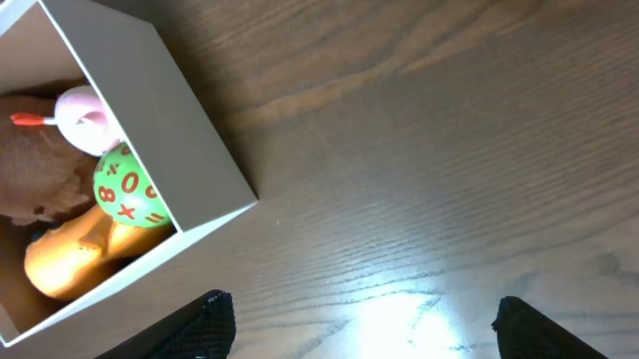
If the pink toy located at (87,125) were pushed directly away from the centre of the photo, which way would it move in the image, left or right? left
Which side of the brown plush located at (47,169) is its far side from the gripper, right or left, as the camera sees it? left
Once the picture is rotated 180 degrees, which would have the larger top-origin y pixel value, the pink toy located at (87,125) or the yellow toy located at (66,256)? the pink toy
